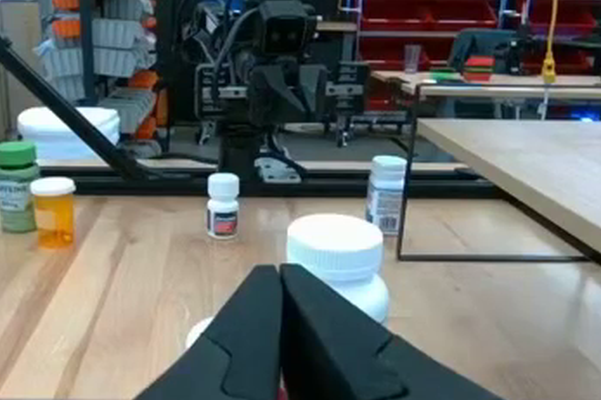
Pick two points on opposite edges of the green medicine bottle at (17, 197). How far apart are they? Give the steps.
Real size ≈ 9.9 cm
Edge pixels: (17, 142), (17, 231)
Size in the image = 231 − 142 = 89 px
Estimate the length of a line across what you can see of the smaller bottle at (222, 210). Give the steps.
Real size ≈ 7.1 cm
Edge pixels: (222, 174), (222, 238)
Size in the image = 238 − 174 = 64 px
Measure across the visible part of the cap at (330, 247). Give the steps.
Real size ≈ 4.9 cm
Edge pixels: (286, 247), (381, 247)
Size in the image = 381 − 286 = 95 px
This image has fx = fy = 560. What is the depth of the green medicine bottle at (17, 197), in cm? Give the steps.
Distance from the camera = focal length × real size ÷ size in the image = 560 × 9.9 ÷ 89 = 62.3 cm
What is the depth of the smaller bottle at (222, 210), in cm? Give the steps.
Distance from the camera = focal length × real size ÷ size in the image = 560 × 7.1 ÷ 64 = 62.1 cm
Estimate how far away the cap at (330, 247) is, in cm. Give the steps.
Distance from the camera = focal length × real size ÷ size in the image = 560 × 4.9 ÷ 95 = 28.9 cm
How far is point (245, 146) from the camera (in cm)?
74.5
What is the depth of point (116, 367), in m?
0.397
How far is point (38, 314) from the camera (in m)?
0.465
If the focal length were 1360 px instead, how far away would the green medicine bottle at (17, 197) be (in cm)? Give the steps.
Distance from the camera = focal length × real size ÷ size in the image = 1360 × 9.9 ÷ 89 = 151.3 cm
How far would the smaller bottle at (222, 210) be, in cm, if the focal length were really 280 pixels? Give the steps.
Distance from the camera = focal length × real size ÷ size in the image = 280 × 7.1 ÷ 64 = 31.1 cm
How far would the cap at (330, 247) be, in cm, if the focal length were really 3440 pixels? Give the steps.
Distance from the camera = focal length × real size ÷ size in the image = 3440 × 4.9 ÷ 95 = 177.4 cm
